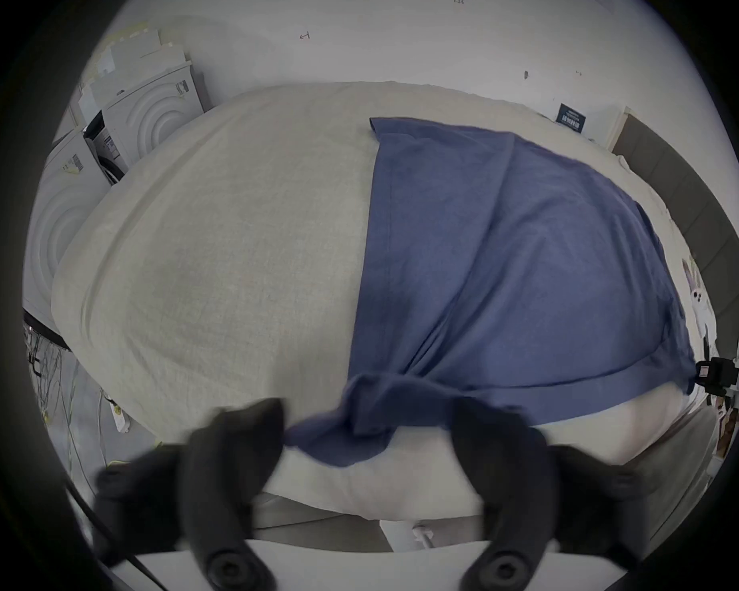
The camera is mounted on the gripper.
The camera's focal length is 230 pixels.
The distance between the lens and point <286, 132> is 30.6 cm.
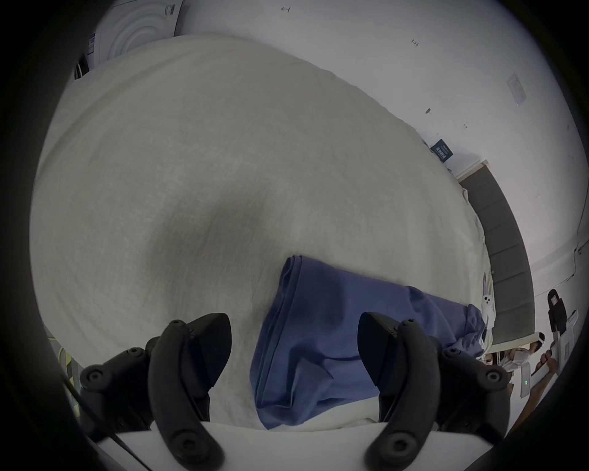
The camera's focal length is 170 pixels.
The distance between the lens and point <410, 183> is 33.4 cm.
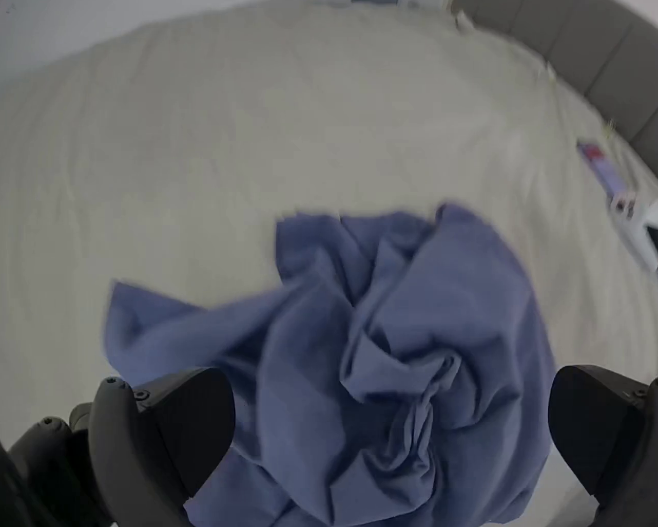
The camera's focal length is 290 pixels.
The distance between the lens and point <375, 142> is 31.1 cm.
